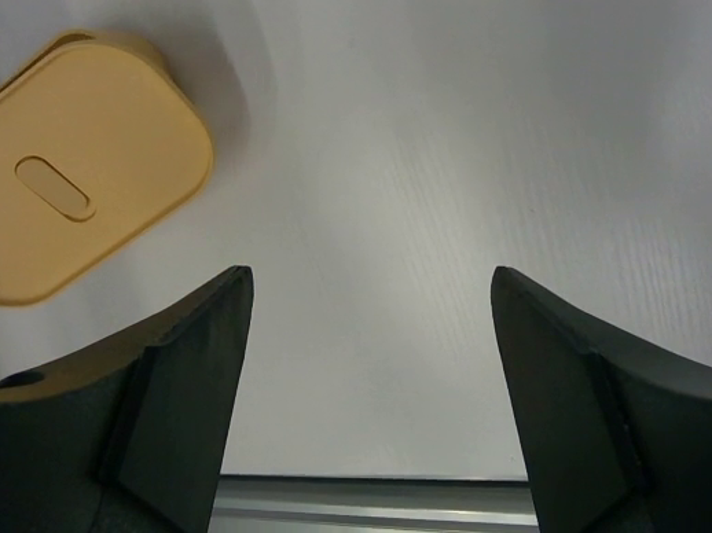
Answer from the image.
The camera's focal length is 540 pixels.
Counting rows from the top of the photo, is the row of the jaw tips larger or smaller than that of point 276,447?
smaller
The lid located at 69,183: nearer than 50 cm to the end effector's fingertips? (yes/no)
yes
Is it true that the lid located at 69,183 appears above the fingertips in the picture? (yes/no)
yes
